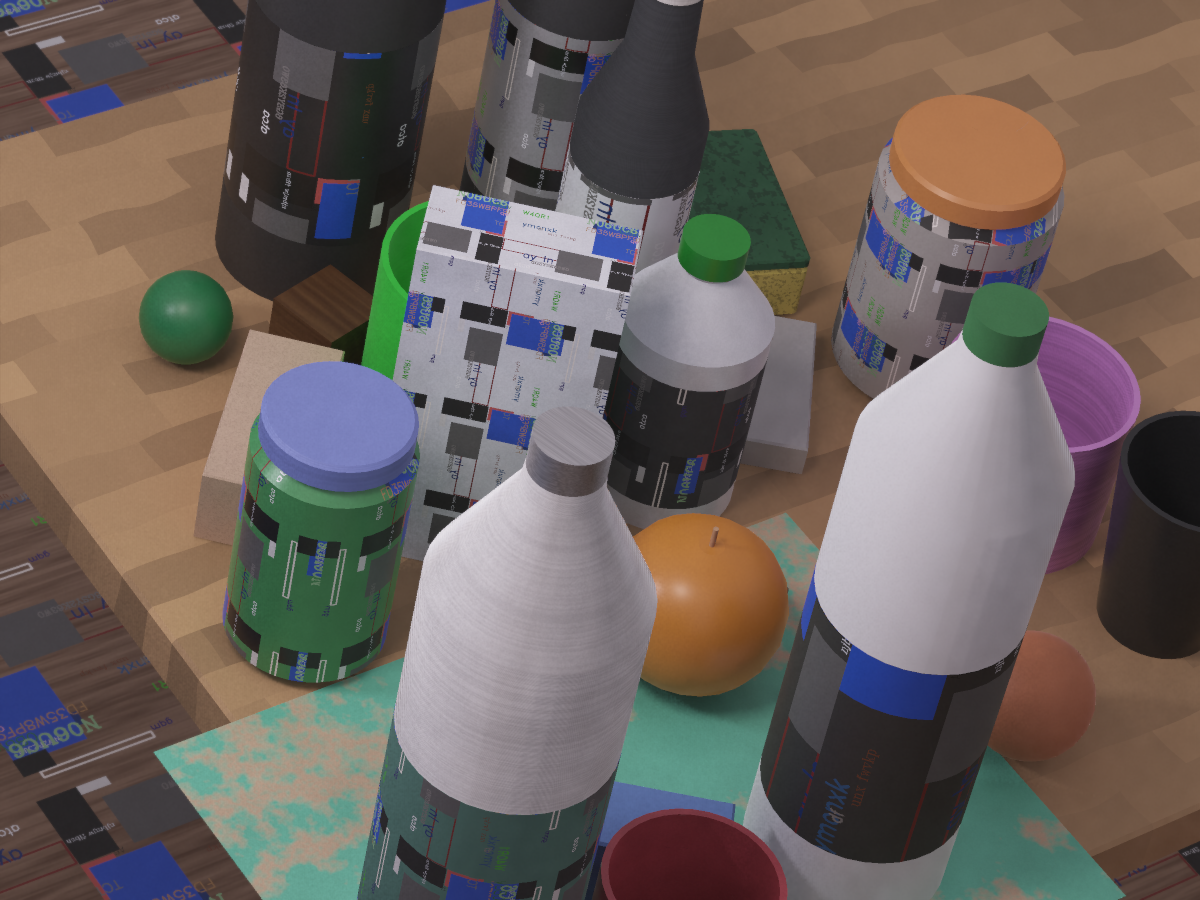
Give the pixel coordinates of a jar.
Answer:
[945, 231]

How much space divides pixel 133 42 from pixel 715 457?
1.646 meters

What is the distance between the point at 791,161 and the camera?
2208 mm

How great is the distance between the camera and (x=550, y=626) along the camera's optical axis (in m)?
1.605

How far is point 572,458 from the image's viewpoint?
5.181 feet

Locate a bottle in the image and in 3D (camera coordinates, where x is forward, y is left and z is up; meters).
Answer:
(687, 376), at (1.940, -0.038, 0.032)

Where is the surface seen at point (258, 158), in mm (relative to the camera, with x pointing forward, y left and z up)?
(2025, 155, 133)

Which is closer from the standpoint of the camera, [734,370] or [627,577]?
[627,577]

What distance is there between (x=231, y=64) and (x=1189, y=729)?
1.715 metres

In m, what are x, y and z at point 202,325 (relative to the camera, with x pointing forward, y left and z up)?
(2.005, 0.179, 0.056)

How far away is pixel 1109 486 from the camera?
2.013m

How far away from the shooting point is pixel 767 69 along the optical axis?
2256mm

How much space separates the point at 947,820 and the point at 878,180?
341 millimetres

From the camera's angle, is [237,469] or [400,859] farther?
[237,469]

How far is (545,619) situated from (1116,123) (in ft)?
2.493

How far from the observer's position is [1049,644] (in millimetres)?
1915

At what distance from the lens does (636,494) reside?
1.993 m

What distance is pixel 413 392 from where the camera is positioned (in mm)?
1899
